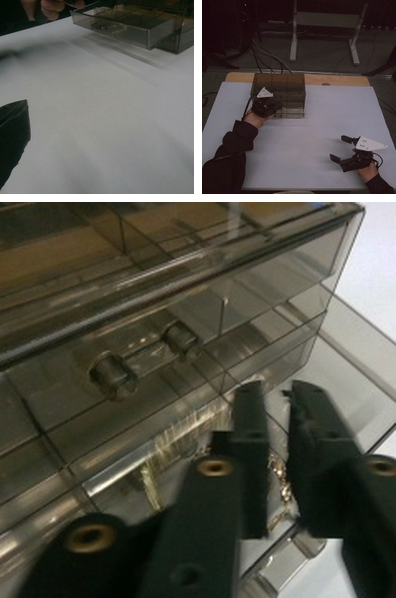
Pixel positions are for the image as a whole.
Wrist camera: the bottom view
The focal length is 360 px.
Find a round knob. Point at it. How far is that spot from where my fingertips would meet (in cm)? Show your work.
Where the fingertips would meet: at (273, 424), depth: about 11.4 cm
Round knob: at (111, 371), depth: about 10.3 cm
Ahead = object depth - fingertip depth = 10.3 - 11.4 = -1.1 cm
Right of the fingertips: about -4.8 cm
Down from the fingertips: about -1.6 cm
Distance = sqrt(ahead^2 + right^2 + down^2) = sqrt((-1.1)^2 + (-4.8)^2 + (-1.6)^2) = 5.2 cm
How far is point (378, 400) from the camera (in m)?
0.230
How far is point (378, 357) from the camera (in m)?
0.229
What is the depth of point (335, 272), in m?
0.179
